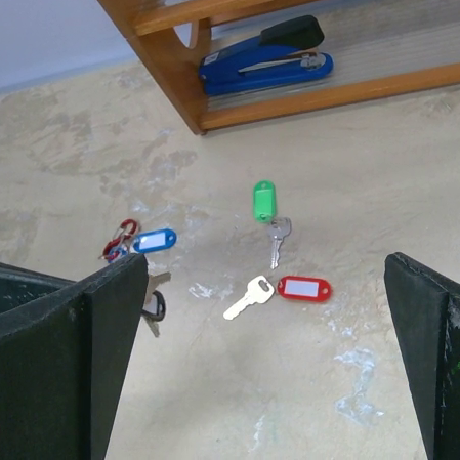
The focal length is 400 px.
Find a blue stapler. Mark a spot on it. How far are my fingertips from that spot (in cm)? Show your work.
Where the fingertips would meet: at (265, 262), depth ≈ 15.0 cm
Blue stapler: at (278, 57), depth ≈ 45.3 cm
Forward = object depth − fingertip depth = 45.3 − 15.0 = 30.3 cm
Right of the fingertips ≈ 1.2 cm
Down from the fingertips ≈ -19.8 cm
Straight-line distance = √(forward² + right² + down²) = √(30.3² + 1.2² + (-19.8)²) = 36.2 cm
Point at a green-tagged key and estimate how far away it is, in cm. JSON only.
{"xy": [264, 189], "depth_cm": 42.1}
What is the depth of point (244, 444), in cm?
32.9
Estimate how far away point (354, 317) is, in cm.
34.8
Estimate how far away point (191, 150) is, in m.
0.472
